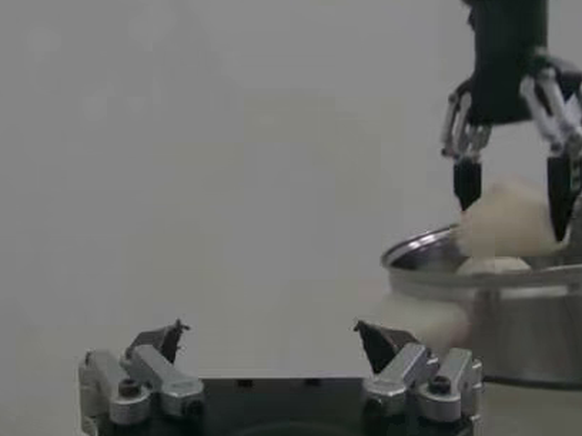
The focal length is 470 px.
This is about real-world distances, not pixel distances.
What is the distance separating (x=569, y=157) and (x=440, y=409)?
21.9 centimetres

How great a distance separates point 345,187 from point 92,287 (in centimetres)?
39.8

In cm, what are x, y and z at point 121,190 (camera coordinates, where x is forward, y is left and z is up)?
(64.9, 24.2, 4.0)

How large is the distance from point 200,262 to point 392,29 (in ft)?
1.439

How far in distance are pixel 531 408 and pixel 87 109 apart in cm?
60.6

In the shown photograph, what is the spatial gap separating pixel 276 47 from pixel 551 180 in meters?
0.455

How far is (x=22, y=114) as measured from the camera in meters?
0.616

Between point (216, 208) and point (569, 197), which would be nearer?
point (569, 197)

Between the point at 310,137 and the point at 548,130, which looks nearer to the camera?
the point at 548,130

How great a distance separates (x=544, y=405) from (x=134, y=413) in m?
0.258

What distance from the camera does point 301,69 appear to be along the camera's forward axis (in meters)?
0.678

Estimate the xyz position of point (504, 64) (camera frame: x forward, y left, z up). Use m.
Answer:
(0.342, -0.147, 0.106)

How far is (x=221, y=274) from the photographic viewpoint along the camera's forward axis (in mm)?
683

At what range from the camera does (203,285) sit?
680mm

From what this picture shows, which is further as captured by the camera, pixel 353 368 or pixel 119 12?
pixel 353 368

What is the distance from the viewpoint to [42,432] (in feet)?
2.169

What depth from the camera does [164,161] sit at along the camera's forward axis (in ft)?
2.150

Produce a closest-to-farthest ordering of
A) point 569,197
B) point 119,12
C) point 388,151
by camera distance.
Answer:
point 569,197, point 119,12, point 388,151

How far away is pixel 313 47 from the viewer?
67.8 centimetres

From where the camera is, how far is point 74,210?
2.099 feet

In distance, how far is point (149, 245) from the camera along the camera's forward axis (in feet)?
2.172

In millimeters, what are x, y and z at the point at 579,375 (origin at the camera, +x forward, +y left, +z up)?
(280, -163, -89)

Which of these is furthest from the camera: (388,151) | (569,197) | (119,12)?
(388,151)
